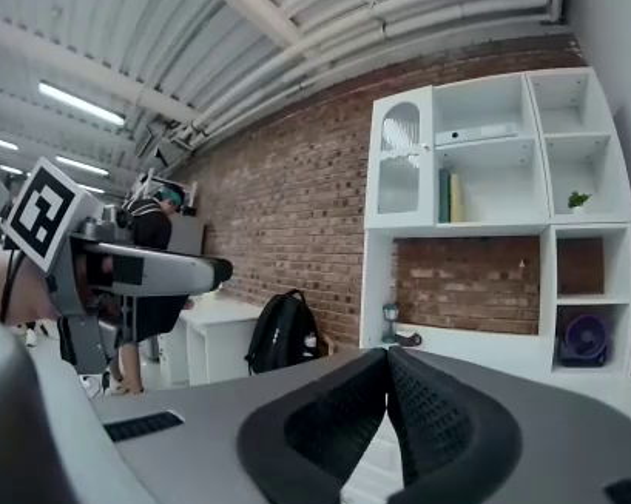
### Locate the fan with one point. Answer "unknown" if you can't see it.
(582, 339)

